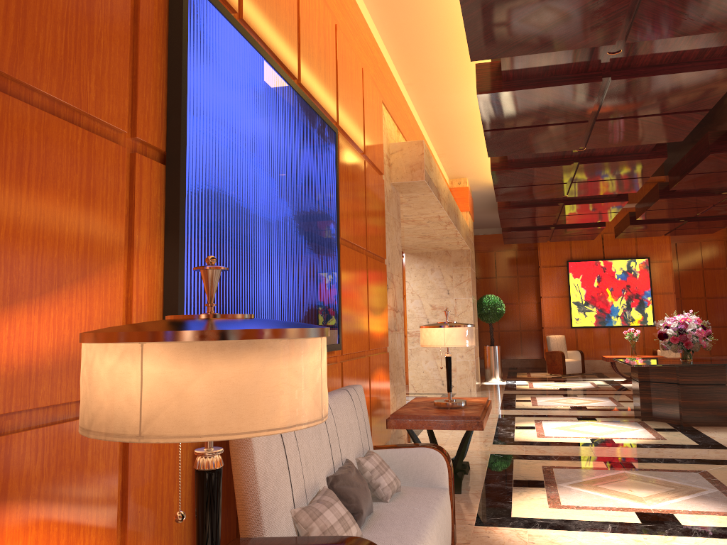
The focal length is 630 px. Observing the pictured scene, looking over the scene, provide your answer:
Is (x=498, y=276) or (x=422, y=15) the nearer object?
(x=422, y=15)

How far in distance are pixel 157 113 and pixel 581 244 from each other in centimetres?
1556

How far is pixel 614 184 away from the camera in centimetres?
927

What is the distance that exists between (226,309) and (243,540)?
83 cm

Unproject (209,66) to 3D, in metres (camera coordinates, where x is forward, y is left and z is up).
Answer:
(2.43, 0.59, 0.70)

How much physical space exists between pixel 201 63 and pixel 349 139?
2471 millimetres

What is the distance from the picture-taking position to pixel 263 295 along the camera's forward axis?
2821 millimetres

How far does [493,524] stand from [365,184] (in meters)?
2.69

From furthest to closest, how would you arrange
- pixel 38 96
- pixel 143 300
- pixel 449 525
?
pixel 449 525 → pixel 143 300 → pixel 38 96

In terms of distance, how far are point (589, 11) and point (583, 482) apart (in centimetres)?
355

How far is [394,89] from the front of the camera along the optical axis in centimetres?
687

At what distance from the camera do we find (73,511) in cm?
165

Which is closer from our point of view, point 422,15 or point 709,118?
point 422,15

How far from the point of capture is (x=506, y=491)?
4.81 meters

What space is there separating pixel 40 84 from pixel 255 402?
1.11 meters

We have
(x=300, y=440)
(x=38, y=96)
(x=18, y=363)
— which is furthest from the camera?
(x=300, y=440)

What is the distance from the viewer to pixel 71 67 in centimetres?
173

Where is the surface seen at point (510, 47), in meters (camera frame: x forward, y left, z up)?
(4.61, -1.08, 1.47)

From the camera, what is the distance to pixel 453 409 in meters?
5.03

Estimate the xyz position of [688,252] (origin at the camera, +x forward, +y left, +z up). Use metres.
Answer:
(17.73, -9.15, -0.14)

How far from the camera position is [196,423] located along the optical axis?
0.97 metres

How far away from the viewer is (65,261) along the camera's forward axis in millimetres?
1670

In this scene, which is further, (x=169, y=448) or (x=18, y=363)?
(x=169, y=448)
